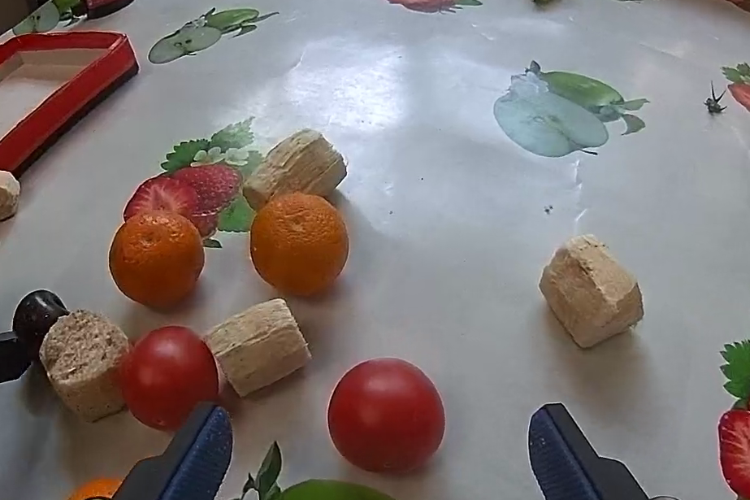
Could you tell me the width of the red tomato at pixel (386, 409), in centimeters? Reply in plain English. Around 3.1 centimetres, I'd say.
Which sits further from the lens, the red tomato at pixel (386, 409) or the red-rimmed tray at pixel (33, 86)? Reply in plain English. I think the red-rimmed tray.
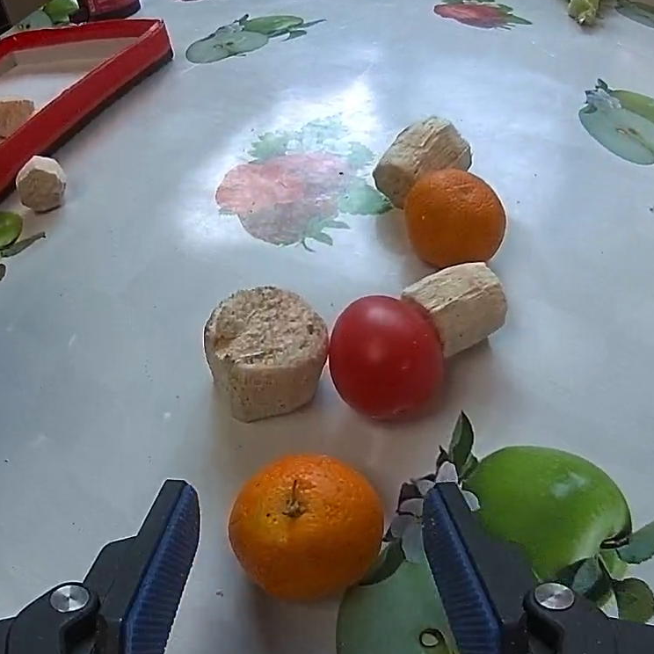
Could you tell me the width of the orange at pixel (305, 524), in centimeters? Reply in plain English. Around 3.4 centimetres, I'd say.
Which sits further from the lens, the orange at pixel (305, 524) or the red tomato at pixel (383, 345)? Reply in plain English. I think the red tomato.
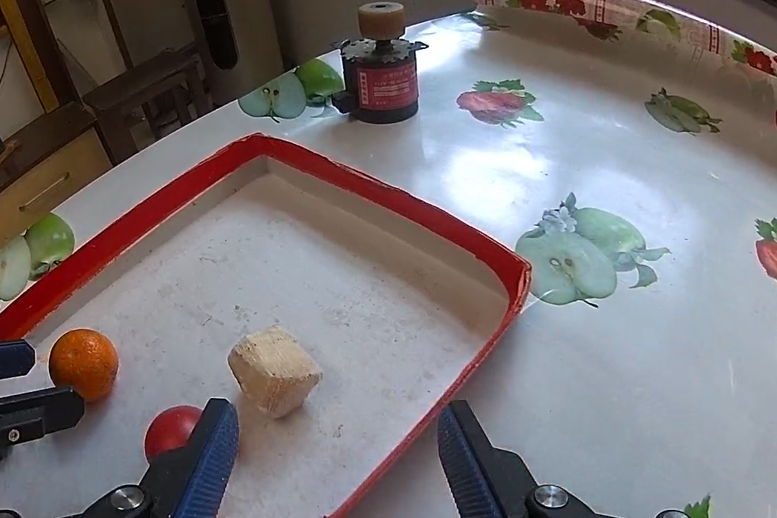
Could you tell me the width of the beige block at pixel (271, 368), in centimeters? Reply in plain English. Around 3.6 centimetres, I'd say.
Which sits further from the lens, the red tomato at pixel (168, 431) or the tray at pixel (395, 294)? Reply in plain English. I think the tray.
